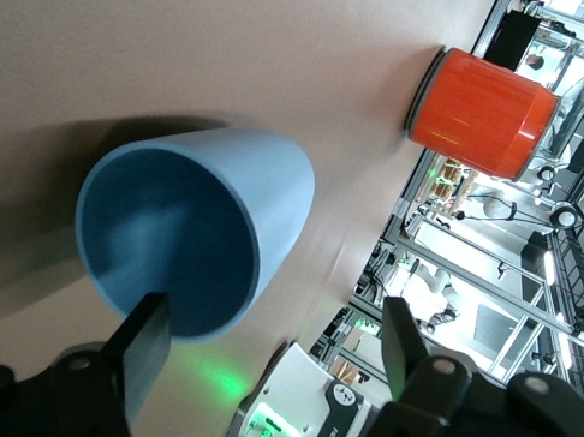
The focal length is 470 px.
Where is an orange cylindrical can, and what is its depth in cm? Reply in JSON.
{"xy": [478, 113], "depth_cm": 75.6}
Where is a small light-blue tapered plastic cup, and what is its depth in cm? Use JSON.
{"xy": [190, 215], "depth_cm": 21.7}
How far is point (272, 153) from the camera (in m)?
0.209
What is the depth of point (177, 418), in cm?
41.6
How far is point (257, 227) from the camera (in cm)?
16.3
